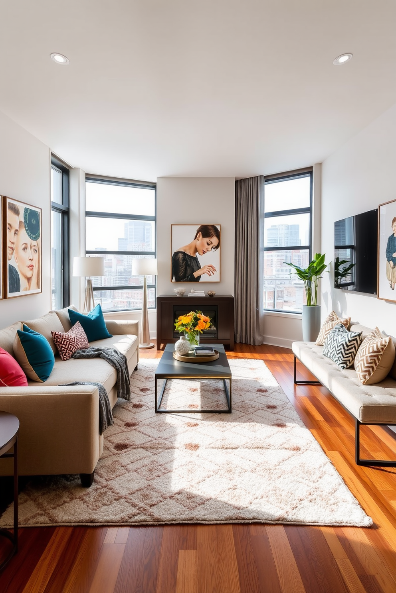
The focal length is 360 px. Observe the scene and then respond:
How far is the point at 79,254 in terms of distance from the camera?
215 inches

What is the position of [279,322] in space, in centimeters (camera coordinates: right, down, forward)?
(135, 43, 589)

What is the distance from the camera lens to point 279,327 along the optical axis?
5902 millimetres

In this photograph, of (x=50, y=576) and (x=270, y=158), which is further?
(x=270, y=158)

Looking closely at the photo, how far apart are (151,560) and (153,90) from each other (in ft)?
10.6

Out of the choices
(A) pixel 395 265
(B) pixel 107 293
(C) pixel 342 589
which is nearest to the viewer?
(C) pixel 342 589

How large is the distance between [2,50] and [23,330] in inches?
79.4

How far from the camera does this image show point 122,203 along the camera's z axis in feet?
20.0

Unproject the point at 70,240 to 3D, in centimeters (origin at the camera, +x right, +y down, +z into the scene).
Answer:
(-196, -86, 547)

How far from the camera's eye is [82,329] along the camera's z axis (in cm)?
379

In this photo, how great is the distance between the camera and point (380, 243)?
11.1 feet

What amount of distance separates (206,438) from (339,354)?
1.40m

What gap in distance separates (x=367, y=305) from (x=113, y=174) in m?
4.29

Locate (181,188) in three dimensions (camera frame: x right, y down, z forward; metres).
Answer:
(-0.28, -1.80, 5.91)

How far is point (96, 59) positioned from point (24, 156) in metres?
1.72

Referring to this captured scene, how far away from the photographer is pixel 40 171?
4.16 meters

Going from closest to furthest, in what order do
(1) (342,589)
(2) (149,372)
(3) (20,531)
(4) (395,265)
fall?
(1) (342,589) → (3) (20,531) → (4) (395,265) → (2) (149,372)

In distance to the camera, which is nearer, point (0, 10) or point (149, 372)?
point (0, 10)

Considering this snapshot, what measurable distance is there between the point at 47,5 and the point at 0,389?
7.16ft

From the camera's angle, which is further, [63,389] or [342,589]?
[63,389]

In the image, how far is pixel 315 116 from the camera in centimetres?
349

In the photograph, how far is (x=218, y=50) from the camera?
7.89 ft

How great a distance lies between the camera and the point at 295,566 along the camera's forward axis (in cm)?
156
